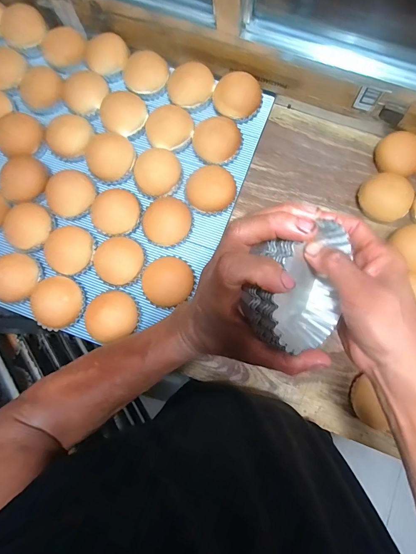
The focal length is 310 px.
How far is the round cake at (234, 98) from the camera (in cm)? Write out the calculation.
Edge pixels: (212, 96), (262, 96)
Physical size ≈ 10.2 cm
Size in pixels = 262 - 212 = 50 px
Distance = focal length · physical size / size in pixels = 310 · 10.2 / 50 = 63.2 cm
